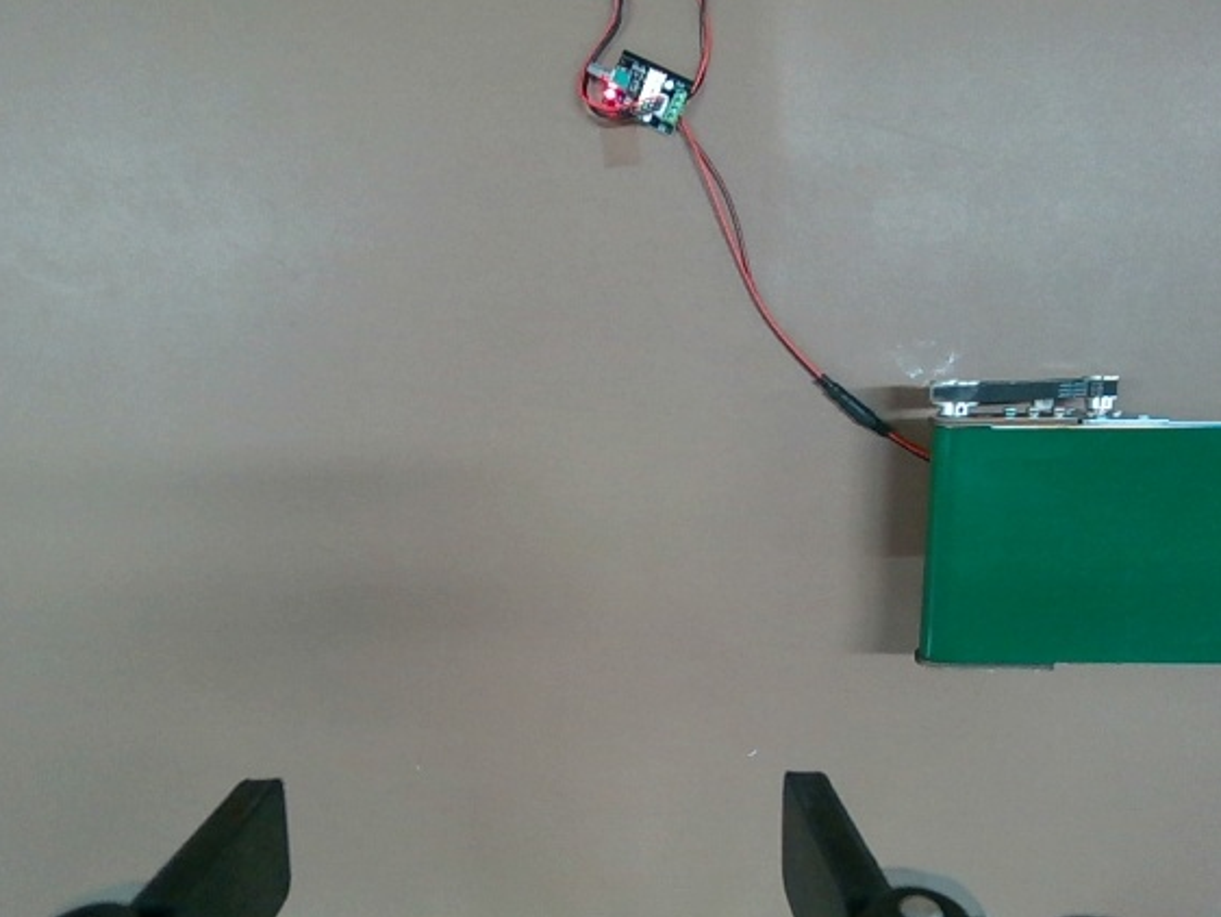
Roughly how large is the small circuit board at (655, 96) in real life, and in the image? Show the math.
Real size ≈ 5.3 cm
Edge pixels: (606, 74), (683, 109)
Apparent size = √((683 - 606)² + (109 - 74)²) = 85 px
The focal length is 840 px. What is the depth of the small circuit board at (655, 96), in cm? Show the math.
Depth = focal length × real size / apparent size = 840 × 5.3 / 85 = 52.4 cm
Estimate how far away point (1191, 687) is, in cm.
59.0
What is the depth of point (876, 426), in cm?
56.7
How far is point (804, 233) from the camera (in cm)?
54.7
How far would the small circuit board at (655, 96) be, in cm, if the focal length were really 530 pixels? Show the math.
Depth = focal length × real size / apparent size = 530 × 5.3 / 85 = 33.0 cm
